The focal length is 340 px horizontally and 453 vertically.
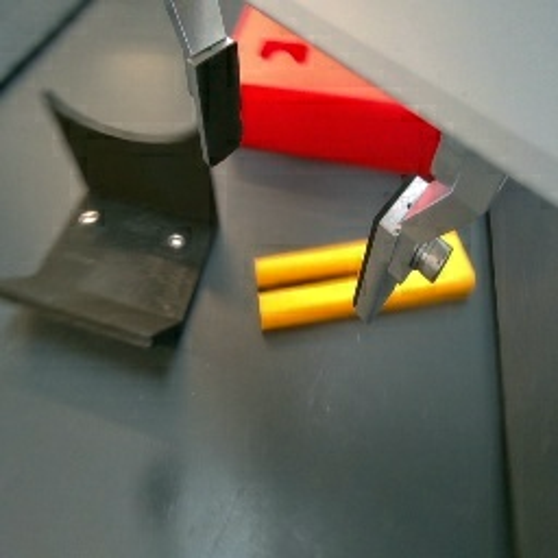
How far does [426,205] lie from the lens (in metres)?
0.099

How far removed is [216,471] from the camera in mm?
195

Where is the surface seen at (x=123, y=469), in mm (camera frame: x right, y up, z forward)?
(-87, -84, 196)

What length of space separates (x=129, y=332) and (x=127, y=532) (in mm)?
81

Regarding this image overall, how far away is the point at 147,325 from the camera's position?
0.680 ft

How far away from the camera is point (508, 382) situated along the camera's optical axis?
0.205 meters

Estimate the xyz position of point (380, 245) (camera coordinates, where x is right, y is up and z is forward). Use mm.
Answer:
(37, 9, 117)

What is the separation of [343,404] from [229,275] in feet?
0.350

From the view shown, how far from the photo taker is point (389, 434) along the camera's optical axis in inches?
7.95

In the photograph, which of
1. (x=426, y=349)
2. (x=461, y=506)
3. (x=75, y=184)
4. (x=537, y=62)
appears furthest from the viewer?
(x=75, y=184)

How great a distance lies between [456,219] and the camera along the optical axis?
0.092 meters

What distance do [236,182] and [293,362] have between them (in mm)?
137

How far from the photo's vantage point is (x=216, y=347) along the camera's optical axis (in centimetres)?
23.0

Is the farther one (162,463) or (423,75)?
(162,463)

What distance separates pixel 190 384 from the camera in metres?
0.219

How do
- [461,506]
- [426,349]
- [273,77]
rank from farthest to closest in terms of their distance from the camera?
[273,77] > [426,349] > [461,506]

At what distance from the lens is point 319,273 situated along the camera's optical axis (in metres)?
0.244

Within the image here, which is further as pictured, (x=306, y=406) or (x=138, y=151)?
(x=138, y=151)

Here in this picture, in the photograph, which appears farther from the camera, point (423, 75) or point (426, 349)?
point (426, 349)

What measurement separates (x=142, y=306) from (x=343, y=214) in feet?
0.538

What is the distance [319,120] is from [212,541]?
24.2 centimetres

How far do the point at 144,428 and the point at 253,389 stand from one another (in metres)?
0.069

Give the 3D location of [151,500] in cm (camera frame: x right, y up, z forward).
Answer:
(-6.8, -9.3, 18.9)
